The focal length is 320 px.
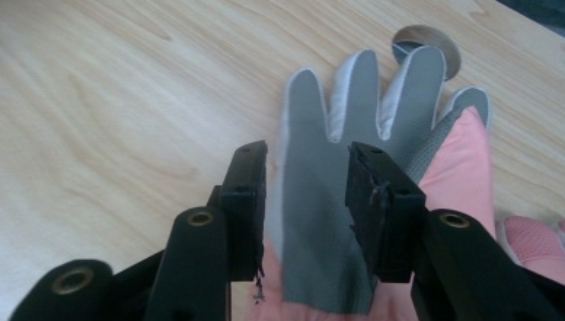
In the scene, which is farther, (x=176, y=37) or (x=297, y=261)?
(x=176, y=37)

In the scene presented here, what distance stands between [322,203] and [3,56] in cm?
20.7

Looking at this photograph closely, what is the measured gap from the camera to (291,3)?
0.224 m

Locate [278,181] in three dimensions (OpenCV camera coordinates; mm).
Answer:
(-2, 10, 145)

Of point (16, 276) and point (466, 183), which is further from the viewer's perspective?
point (16, 276)

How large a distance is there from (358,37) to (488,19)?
107 mm

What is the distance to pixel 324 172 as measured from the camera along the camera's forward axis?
0.146 m

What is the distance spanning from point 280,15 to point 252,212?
18.3 cm

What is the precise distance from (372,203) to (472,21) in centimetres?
22.7

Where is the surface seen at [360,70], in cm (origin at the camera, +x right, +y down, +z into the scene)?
(4.4, -5.0, 17.8)

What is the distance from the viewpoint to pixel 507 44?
23.3 centimetres

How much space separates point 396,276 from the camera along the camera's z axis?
80 millimetres

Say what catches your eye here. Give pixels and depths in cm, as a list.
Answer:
- pink glove (463, 177): 12.0 cm
- grey glove (318, 219): 13.5 cm

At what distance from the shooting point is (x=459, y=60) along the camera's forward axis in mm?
223

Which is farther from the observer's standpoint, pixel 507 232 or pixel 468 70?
pixel 468 70

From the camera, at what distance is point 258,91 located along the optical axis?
0.195 metres

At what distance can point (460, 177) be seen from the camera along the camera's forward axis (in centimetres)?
11.7

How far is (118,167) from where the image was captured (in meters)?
0.169
